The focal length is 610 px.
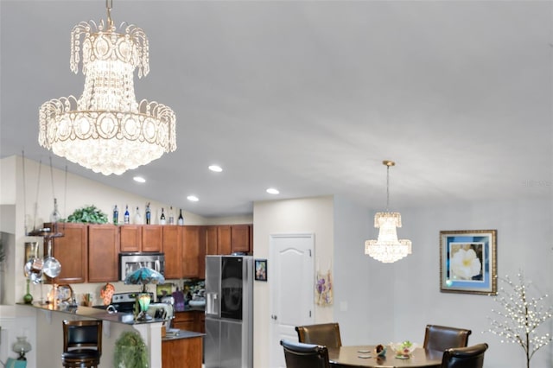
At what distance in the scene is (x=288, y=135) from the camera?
18.3ft

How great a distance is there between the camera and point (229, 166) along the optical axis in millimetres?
6945

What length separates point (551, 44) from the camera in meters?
3.37

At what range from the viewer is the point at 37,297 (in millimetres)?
8328

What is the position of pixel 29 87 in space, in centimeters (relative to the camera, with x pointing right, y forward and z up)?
(-212, 524, 83)

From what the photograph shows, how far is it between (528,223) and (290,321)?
3.18 m

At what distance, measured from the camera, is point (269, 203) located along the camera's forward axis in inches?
331

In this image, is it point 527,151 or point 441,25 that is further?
point 527,151

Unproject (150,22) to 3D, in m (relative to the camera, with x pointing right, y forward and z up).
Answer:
(-0.77, 3.74, 0.99)

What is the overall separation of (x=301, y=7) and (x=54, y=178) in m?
6.26

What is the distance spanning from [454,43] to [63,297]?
632 centimetres

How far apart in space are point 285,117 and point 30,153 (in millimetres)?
4337

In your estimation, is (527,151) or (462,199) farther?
(462,199)

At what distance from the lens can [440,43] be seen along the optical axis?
3498 millimetres

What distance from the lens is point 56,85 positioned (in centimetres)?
511

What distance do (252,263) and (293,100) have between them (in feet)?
13.8

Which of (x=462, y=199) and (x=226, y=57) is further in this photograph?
(x=462, y=199)

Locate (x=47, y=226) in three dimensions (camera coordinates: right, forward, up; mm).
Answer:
(-3092, 8258, -579)

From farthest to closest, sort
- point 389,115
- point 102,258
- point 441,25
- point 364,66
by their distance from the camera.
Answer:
point 102,258
point 389,115
point 364,66
point 441,25

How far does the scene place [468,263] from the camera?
714cm

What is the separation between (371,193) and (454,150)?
2052 millimetres

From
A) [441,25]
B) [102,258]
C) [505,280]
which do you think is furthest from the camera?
[102,258]

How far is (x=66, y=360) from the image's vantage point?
20.5 ft
